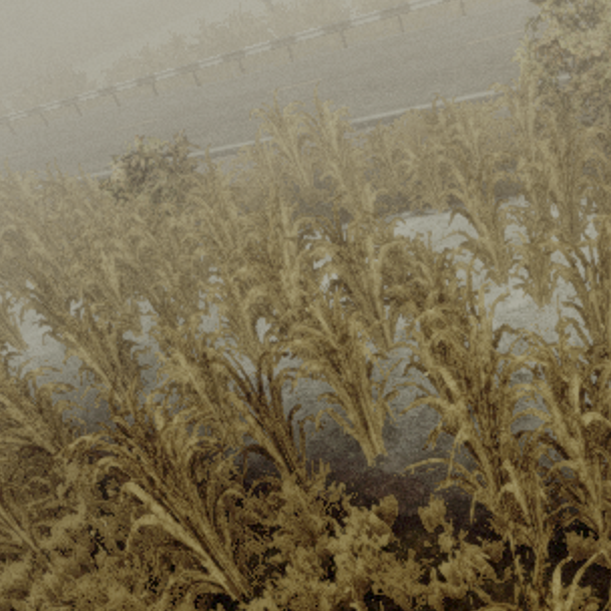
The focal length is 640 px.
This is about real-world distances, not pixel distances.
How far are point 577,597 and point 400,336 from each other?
164 inches

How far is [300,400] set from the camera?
7669mm

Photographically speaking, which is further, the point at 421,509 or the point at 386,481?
the point at 386,481

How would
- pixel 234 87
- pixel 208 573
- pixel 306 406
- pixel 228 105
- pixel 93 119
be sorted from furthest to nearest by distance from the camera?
pixel 93 119 > pixel 234 87 > pixel 228 105 > pixel 306 406 > pixel 208 573

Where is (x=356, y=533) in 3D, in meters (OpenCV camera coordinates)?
(0.45, 1.89, 5.34)

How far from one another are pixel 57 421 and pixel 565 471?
519 cm

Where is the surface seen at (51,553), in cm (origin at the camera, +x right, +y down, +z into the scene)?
(-247, 244, 656)

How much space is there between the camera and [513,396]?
4.53 metres

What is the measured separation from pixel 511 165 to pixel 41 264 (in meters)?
8.44

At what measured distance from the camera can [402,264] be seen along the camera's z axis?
7.79 meters

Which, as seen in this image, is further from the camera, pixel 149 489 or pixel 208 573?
pixel 208 573

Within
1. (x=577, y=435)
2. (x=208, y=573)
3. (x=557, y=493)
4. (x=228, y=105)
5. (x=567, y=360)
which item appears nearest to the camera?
(x=577, y=435)

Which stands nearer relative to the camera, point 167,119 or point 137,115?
point 167,119

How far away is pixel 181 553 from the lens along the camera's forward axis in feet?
19.4

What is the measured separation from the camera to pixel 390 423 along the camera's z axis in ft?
22.4

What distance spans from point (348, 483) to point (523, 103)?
6211 millimetres

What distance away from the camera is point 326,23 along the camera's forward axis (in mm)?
21593

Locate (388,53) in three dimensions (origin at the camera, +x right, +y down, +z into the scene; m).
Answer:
(2.40, -7.06, 17.77)

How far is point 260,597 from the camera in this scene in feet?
16.7

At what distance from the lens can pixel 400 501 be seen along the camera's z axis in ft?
19.3
